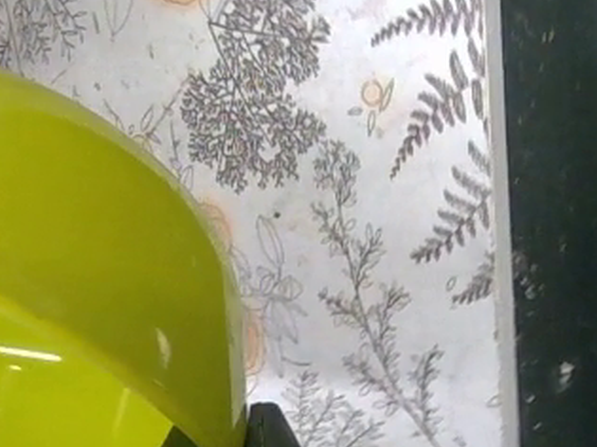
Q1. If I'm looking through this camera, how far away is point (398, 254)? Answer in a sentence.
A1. From where the picture was taken, point (398, 254) is about 11.1 inches away.

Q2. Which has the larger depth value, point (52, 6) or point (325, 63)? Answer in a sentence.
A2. Between point (52, 6) and point (325, 63), the object deeper in the scene is point (52, 6).

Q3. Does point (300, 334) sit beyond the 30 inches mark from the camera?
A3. no

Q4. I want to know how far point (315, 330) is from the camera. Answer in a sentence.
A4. From the viewpoint of this photo, point (315, 330) is 12.0 inches away.

